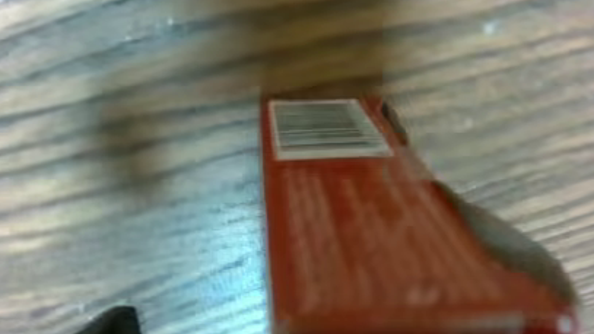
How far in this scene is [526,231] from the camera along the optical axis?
128 millimetres

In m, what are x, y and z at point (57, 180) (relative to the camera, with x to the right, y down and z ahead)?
(-0.057, 0.003, 0.110)

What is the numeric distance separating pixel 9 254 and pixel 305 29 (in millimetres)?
92

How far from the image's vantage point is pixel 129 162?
0.110 meters

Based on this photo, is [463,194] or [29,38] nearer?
[29,38]

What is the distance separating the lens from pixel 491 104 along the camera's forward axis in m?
0.112

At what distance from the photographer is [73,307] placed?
0.126 m

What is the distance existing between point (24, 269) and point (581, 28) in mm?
146

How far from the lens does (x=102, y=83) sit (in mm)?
102

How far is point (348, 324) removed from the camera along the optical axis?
4.5 cm

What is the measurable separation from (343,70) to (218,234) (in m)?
0.051

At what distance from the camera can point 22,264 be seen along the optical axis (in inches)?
4.68

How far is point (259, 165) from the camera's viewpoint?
113 millimetres

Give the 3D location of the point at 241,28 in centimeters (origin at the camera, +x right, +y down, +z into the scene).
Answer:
(-1.2, -2.9, 10.0)

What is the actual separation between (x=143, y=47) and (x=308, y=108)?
0.038 m

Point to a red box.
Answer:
(377, 235)

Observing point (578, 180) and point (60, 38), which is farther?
point (578, 180)
